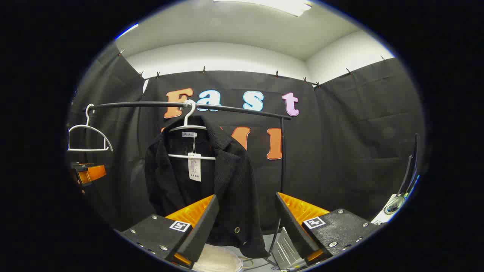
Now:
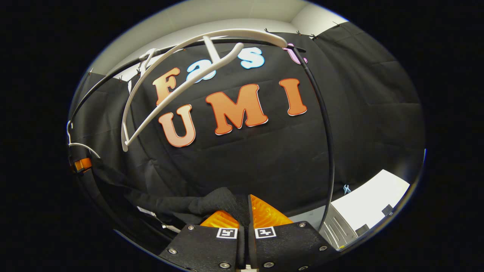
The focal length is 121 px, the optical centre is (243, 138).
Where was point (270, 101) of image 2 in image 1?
[255, 144]
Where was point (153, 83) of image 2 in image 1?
[167, 94]
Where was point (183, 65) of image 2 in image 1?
[197, 88]
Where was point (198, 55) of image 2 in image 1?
[213, 83]
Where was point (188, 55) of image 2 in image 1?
[205, 80]
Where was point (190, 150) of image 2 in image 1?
[176, 165]
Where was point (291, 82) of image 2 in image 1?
[277, 132]
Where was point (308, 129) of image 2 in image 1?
[279, 171]
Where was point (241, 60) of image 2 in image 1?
[244, 102]
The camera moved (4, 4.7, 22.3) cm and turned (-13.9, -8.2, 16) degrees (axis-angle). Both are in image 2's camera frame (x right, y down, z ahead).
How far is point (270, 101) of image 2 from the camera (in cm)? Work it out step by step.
Match in image 1: (255, 144)
Lens distortion: too large to triangulate
Estimated depth ~ 81.2 cm
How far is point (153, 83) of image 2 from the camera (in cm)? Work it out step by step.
Match in image 1: (167, 94)
Lens distortion: too large to triangulate
Estimated depth ~ 80.6 cm
